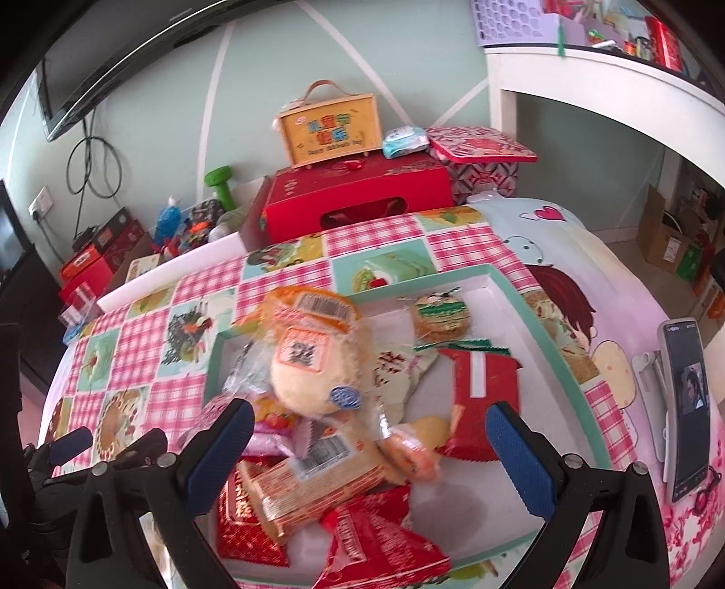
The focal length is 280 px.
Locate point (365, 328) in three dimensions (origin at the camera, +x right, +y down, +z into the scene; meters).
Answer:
(-0.002, 0.007, 0.232)

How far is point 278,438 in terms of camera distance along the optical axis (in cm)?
15.4

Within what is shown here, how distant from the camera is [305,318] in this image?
0.177 meters

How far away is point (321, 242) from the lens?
14.29 inches

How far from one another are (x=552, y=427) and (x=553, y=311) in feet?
0.391

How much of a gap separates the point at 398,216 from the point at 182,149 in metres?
0.591

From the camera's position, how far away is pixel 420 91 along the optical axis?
50.1cm

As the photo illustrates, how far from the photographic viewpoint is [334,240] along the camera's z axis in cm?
35.9

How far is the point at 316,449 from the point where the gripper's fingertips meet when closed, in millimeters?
60

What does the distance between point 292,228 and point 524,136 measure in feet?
2.323

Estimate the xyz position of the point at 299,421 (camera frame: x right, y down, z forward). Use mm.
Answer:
(-45, 67, 171)

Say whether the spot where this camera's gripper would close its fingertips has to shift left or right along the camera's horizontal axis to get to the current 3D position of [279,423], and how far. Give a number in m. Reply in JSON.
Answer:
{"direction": "left", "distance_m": 0.057}

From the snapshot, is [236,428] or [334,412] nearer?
[236,428]

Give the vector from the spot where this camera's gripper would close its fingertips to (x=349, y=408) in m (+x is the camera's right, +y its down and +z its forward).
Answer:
(-0.012, 0.016, 0.028)

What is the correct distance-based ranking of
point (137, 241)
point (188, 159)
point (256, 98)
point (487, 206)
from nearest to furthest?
point (487, 206) → point (256, 98) → point (188, 159) → point (137, 241)

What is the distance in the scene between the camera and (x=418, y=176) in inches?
17.06

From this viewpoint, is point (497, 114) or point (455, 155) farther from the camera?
point (497, 114)

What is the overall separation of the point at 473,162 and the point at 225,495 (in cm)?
57.0

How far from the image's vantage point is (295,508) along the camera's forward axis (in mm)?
138

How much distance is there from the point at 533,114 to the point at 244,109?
777mm

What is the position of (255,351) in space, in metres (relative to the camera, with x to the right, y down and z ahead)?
(-0.076, 0.022, 0.177)

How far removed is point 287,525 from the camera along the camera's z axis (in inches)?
5.40

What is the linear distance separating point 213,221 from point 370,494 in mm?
658

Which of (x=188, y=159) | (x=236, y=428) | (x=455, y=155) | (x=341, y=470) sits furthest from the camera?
(x=188, y=159)

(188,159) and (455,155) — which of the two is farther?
(188,159)

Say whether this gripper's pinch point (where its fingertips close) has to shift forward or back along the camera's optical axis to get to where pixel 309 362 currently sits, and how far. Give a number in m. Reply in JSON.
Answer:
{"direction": "forward", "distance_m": 0.032}

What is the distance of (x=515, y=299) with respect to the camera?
22.6 cm
